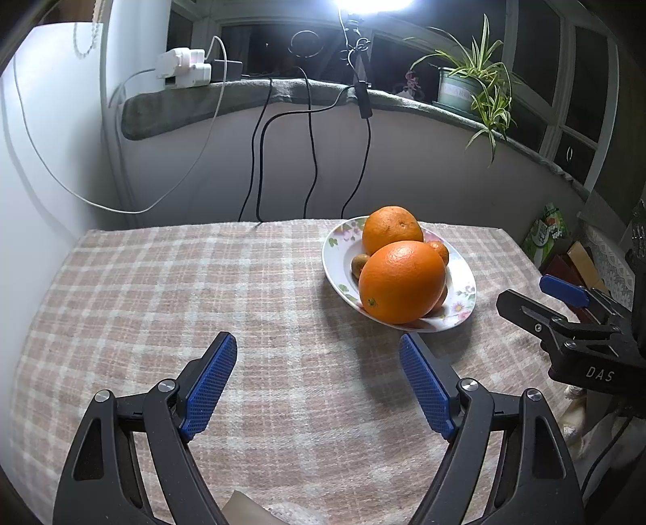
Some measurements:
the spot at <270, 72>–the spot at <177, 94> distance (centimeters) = 18
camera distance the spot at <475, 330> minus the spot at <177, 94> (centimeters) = -6
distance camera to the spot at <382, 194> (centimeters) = 49
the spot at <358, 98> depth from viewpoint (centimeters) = 34
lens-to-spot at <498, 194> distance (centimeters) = 52
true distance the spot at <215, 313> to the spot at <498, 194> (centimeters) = 70
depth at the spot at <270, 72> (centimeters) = 35
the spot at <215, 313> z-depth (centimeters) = 22
